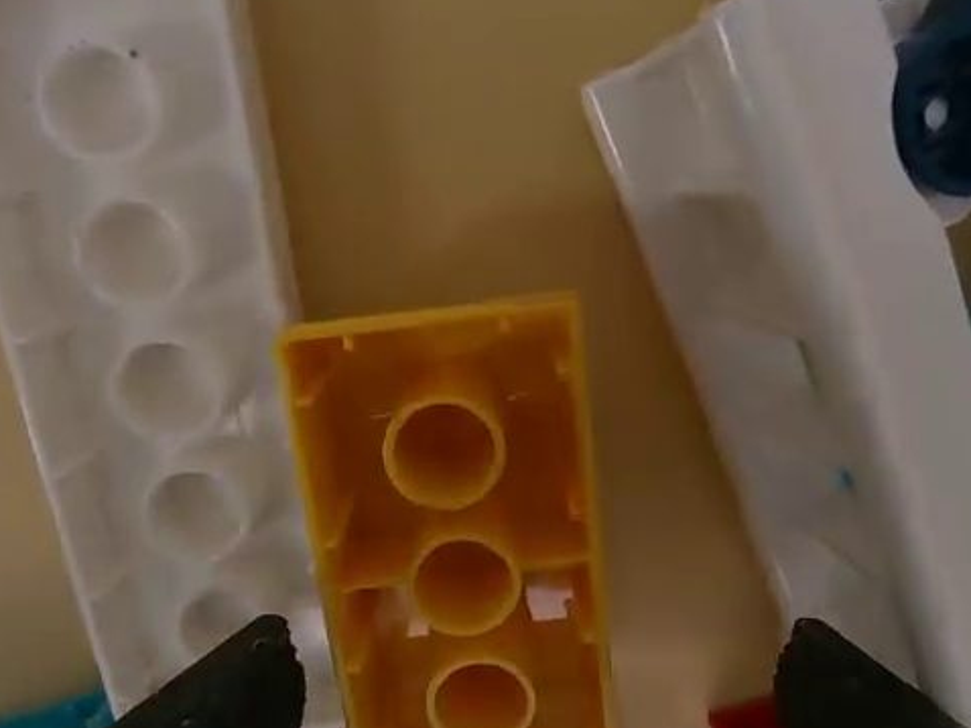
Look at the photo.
From the end effector's own viewpoint, up or down to point at the orange-yellow block at column 441, row 419? up
Along the approach vector, what's the offset from the TCP to the orange-yellow block at column 441, row 419? 11 mm
The orange-yellow block at column 441, row 419 right of the gripper? nope
